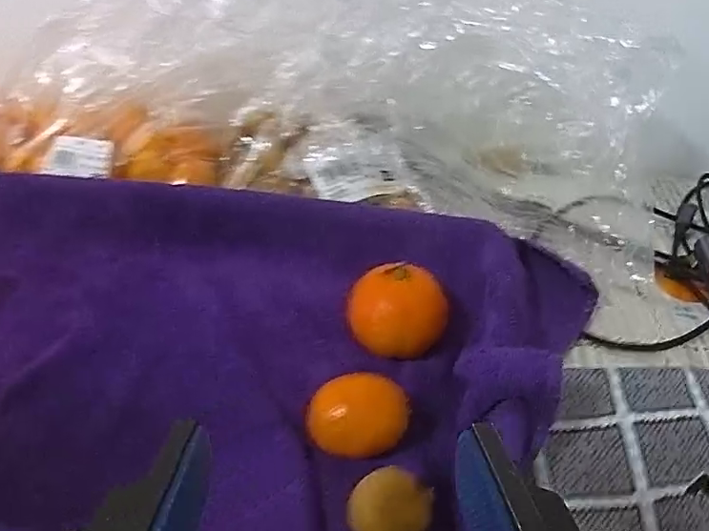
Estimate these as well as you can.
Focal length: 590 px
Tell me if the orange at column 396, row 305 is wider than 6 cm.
no
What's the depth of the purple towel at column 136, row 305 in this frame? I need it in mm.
That's 280 mm.
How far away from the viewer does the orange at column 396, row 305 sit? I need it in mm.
Maybe 243 mm.
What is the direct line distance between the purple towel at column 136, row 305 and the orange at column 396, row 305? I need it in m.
About 0.13 m.
